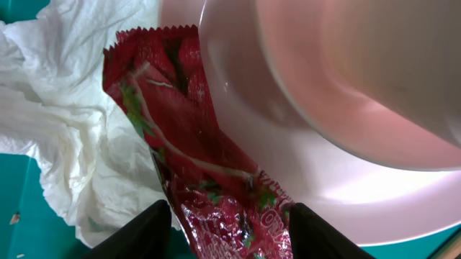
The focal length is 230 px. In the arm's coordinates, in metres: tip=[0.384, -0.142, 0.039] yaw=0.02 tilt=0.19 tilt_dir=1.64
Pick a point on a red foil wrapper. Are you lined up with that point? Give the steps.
Red foil wrapper: pixel (231, 203)
Spot straight below the gripper: (229, 212)
Error right in the picture ≈ 0.001 m
Error up in the picture ≈ 0.006 m
Picture right, in the arm's axes = (cos(yaw), sin(yaw)) = (cos(0.02), sin(0.02)) = (1.000, 0.020)
Picture up, in the arm's axes = (-sin(yaw), cos(yaw)) = (-0.020, 1.000)
Move = error right × picture right + error up × picture up = 0.001 × (1.000, 0.020) + 0.006 × (-0.020, 1.000) = (0.001, 0.006) m
New position = tip + move = (0.384, -0.142) + (0.001, 0.006) = (0.385, -0.136) m
Length of the move = √(0.001² + 0.006²) = 0.006 m
Lined up (within 0.02 m)? 0.006 < 0.02, so yes
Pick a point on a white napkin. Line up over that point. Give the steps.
White napkin: pixel (66, 126)
Spot straight below the gripper: (229, 212)
Error right in the picture ≈ -0.074 m
Error up in the picture ≈ 0.030 m
Picture right, in the arm's axes = (cos(yaw), sin(yaw)) = (cos(0.02), sin(0.02)) = (1.000, 0.020)
Picture up, in the arm's axes = (-sin(yaw), cos(yaw)) = (-0.020, 1.000)
Move = error right × picture right + error up × picture up = -0.074 × (1.000, 0.020) + 0.030 × (-0.020, 1.000) = (-0.075, 0.029) m
New position = tip + move = (0.384, -0.142) + (-0.075, 0.029) = (0.309, -0.113) m
Length of the move = √((-0.075)² + 0.029²) = 0.080 m
Already lined up (within 0.02 m)? 0.080 ≥ 0.02, so no
